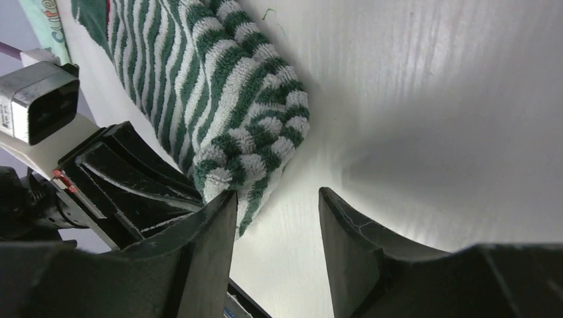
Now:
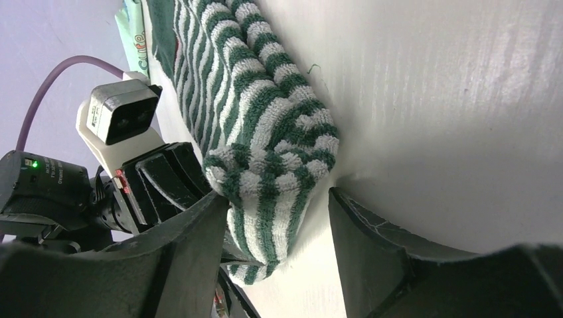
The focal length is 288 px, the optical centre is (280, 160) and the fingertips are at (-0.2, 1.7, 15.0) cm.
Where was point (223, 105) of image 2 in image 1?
[177, 70]
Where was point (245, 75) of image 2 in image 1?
[208, 34]
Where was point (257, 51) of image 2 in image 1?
[215, 9]
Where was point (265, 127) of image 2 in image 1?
[233, 88]
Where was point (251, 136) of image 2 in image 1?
[219, 97]
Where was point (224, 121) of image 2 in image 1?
[181, 87]
